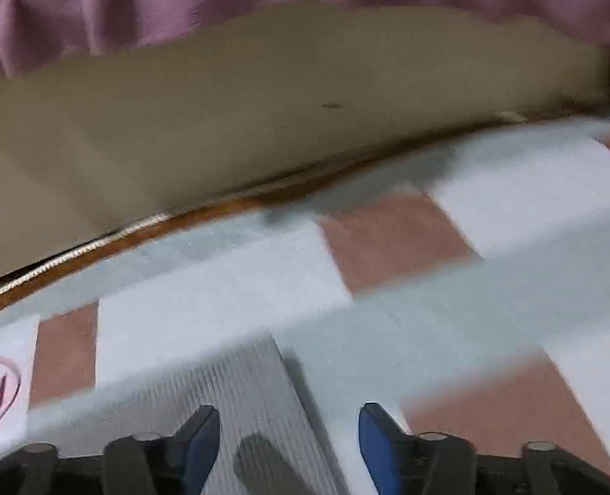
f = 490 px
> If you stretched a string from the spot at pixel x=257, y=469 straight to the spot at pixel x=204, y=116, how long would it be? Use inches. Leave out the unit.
8.3
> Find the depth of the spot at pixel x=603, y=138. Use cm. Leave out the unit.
28.5
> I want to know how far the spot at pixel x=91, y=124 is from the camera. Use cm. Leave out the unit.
27.8
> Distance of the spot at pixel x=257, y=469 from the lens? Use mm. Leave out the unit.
171
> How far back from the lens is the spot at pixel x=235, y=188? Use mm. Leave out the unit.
327
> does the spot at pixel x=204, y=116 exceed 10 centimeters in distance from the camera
Yep.
